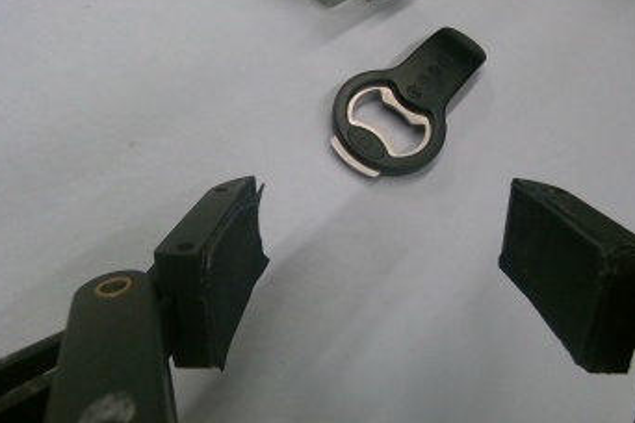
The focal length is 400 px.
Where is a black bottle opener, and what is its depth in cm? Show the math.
Position in the image: (416, 86)
Edge pixels: (358, 76), (445, 119)
Apparent size = sqrt((445 - 358)^2 + (119 - 76)^2) = 97 px
Actual size: about 4.0 cm
Depth = focal length * actual size / apparent size = 400 * 4.0 / 97 = 16.5 cm
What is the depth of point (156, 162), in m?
0.137
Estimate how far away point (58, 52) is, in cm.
14.7
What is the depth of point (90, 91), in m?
0.143
